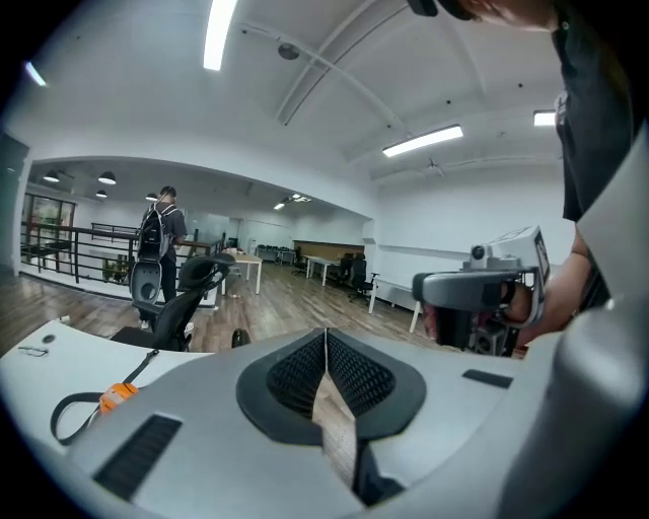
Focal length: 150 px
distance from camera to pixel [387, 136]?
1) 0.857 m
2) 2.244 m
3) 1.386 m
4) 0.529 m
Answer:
2)
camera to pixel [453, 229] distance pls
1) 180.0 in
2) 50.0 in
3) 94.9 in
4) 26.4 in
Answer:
3)
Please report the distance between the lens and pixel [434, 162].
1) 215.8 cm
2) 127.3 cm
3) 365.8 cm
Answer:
1)
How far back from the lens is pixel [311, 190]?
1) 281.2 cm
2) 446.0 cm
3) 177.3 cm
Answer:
1)
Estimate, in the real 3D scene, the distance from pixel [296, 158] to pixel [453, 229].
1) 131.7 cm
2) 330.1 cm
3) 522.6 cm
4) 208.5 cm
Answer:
2)
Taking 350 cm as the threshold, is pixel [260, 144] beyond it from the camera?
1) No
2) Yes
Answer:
1)
